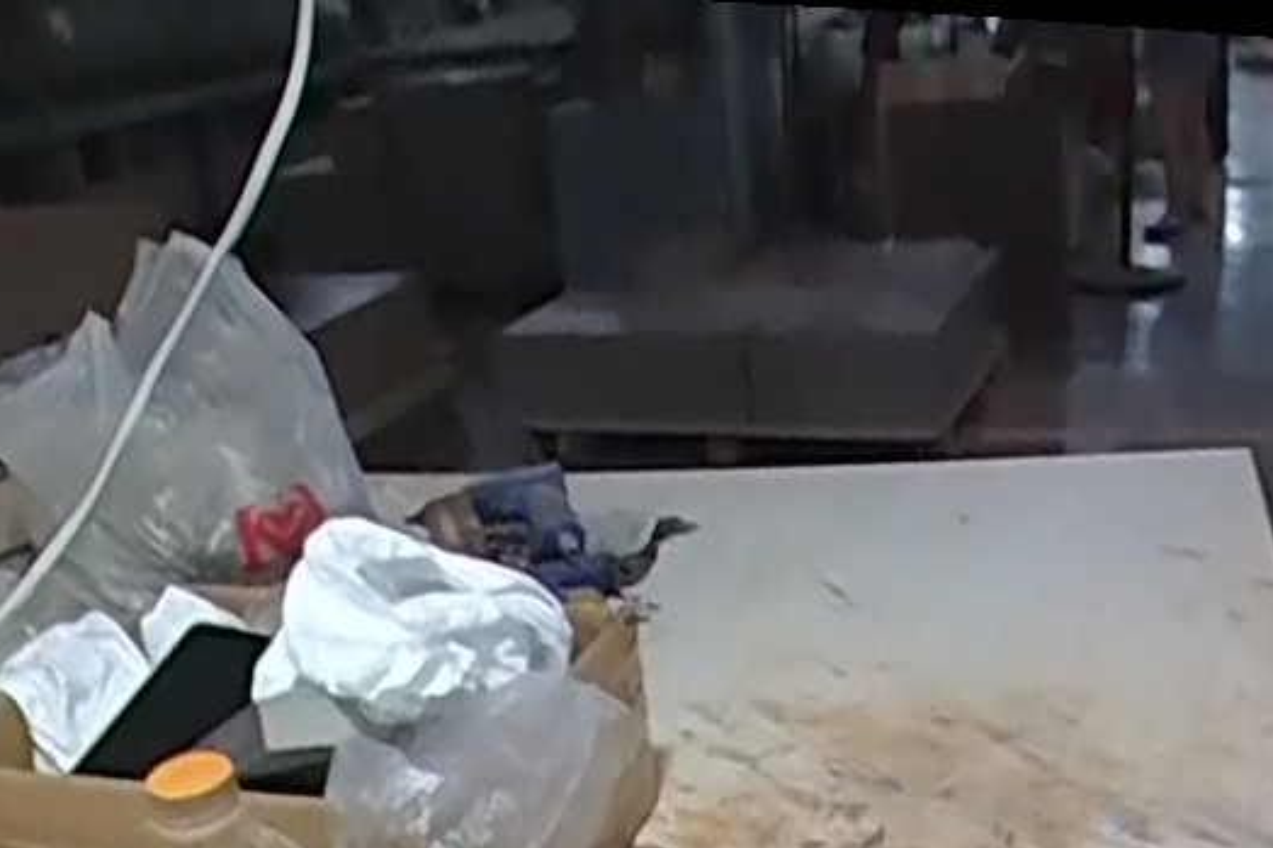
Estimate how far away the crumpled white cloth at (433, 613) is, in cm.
82.3
